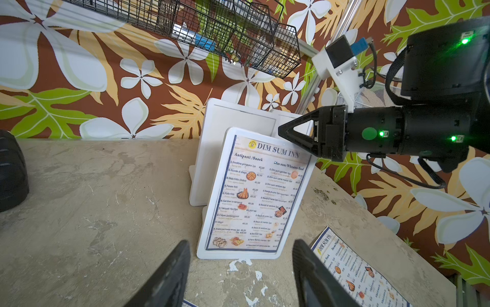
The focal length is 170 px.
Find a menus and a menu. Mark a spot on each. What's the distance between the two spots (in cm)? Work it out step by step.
Menus: pixel (365, 284), depth ≈ 37.6 cm
Menu: pixel (266, 168), depth ≈ 28.0 cm
Offset across the image ≈ 33.7 cm
Depth offset = 37.6 − 28.0 = 9.6 cm
Total distance = √(offset across the image² + depth offset²) = √(33.7² + 9.6²) = 35.0 cm
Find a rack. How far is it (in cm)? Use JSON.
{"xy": [235, 29], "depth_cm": 33.5}
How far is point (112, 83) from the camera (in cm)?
42.2
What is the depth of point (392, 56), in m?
0.610
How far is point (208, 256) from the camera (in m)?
0.299
